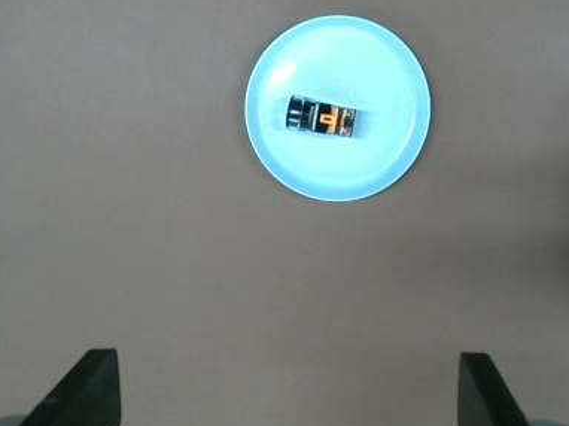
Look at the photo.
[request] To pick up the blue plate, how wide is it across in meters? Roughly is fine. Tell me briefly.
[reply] Maybe 0.18 m.
